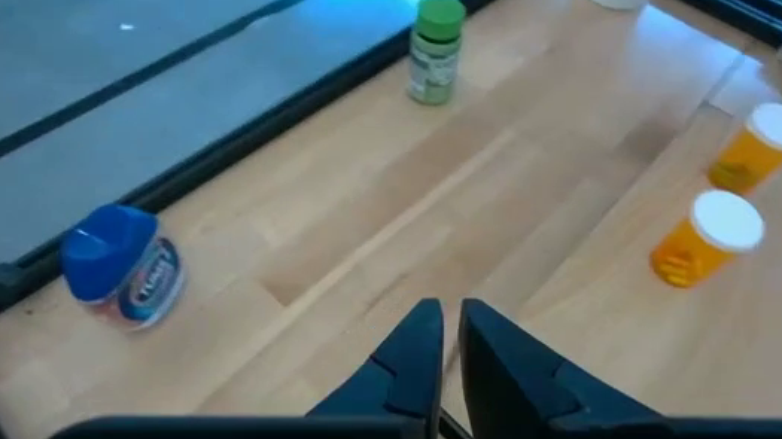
Question: is the orange bottle at column 718, row 232 on the right of the claw?
Answer: yes

Question: Across the image, toward the green-capped bottle at column 440, row 18, which way does the blue-capped bottle at column 122, row 268 need to go? Left or right?
Answer: right

Question: Vertically in the frame, which direction is the orange bottle at column 718, row 232 from the green-capped bottle at column 440, row 18: down or up?
Answer: down

Question: Picture-wise, does getting the green-capped bottle at column 440, row 18 to the blue-capped bottle at column 122, row 268 require moving it down or up?
Answer: down

